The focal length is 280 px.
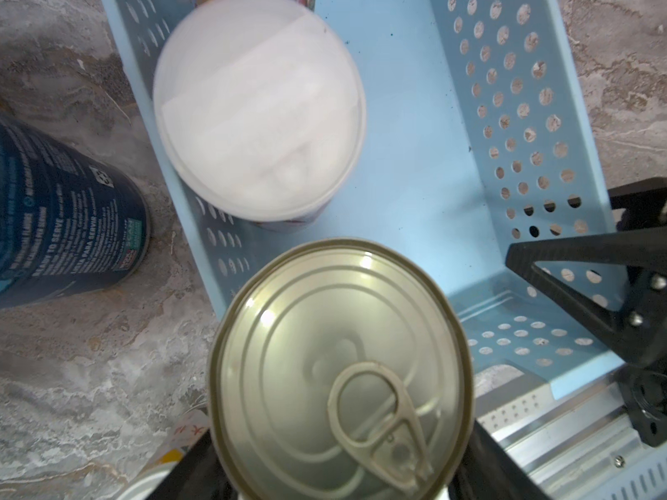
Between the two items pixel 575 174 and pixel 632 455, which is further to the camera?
pixel 632 455

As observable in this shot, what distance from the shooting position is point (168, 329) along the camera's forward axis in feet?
0.654

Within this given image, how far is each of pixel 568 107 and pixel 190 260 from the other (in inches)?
9.84

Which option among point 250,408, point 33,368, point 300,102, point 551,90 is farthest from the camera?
point 33,368

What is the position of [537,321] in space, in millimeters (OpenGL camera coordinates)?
(149, -49, -198)

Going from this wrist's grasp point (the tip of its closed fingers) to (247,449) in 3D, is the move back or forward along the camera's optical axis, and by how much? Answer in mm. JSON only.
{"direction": "back", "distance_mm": 31}

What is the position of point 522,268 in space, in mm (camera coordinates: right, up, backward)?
(120, -11, -173)

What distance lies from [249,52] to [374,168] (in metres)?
0.142

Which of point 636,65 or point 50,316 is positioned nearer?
point 50,316

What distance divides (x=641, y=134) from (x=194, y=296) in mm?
408

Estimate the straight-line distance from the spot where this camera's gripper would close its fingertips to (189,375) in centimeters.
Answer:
15.2

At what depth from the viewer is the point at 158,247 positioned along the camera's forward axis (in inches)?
7.87

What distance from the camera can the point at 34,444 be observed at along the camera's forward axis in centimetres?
18.8

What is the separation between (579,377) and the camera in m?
0.149

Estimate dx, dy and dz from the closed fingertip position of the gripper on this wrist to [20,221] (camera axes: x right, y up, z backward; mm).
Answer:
(-118, 62, -12)

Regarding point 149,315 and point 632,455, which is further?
point 632,455

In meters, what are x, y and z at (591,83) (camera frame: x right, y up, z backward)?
(0.231, 0.139, -0.245)

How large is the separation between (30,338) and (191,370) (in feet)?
0.337

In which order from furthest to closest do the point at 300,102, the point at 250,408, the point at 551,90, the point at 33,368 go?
1. the point at 33,368
2. the point at 551,90
3. the point at 300,102
4. the point at 250,408

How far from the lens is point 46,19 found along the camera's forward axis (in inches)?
7.63

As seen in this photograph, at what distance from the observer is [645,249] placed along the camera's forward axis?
0.126 metres

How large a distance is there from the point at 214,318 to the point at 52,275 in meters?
0.091

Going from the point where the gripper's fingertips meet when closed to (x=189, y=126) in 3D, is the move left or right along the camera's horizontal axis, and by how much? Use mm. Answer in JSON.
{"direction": "left", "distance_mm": 46}

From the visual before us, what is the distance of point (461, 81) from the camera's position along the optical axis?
215mm

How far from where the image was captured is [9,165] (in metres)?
0.104

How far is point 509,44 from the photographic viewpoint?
0.172 meters

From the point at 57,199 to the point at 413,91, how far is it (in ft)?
0.746
